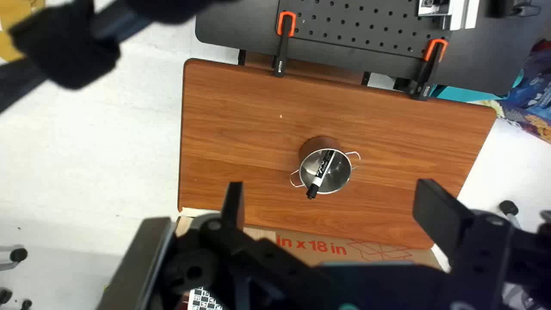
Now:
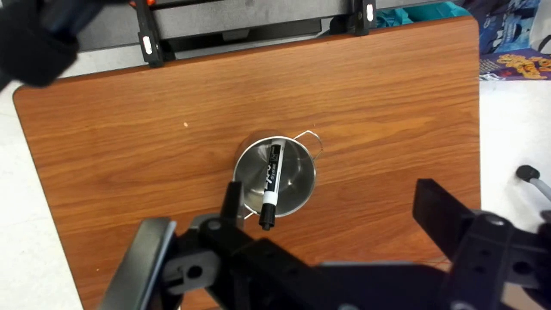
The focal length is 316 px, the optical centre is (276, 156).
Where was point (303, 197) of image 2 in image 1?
[337, 187]
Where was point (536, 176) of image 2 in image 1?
[514, 213]
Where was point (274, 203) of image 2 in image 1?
[319, 185]
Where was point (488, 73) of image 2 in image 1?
[514, 121]
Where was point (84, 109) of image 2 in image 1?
[224, 86]
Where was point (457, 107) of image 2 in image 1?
[456, 164]
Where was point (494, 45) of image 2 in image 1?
[529, 104]
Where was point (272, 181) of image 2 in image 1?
[322, 172]
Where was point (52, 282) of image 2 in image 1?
[110, 154]
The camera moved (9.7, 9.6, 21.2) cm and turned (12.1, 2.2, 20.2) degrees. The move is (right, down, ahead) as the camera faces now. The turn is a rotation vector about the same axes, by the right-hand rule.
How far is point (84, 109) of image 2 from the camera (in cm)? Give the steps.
In image 1: (224, 86)
Lens distortion: small
Without the rotation = (224, 86) rotated by (-12.1, -2.2, -20.2) degrees = (203, 176)
Shift in x = 203 - 84 = 119 px
Pixels from centre = 203 - 276 = -73 px
Depth = (focal length × move right - pixels from centre × move ahead) / shift = (316 × 9.7 - (-73) × 21.2) / 119 = (3065.2 - (-1547.6)) / 119 = 4612.8 / 119 = 38.8 cm
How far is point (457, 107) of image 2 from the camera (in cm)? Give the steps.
In image 1: (456, 164)
Lens distortion: small
Without the rotation = (456, 164) rotated by (-12.1, -2.2, -20.2) degrees = (445, 169)
Shift in y = 169 - 107 = 62 px
Pixels from centre = 169 - 156 = 13 px
Depth = (focal length × move down - pixels from centre × move ahead) / shift = (316 × 9.6 - 13 × 21.2) / 62 = (3033.6 - 275.6) / 62 = 2758 / 62 = 44.5 cm
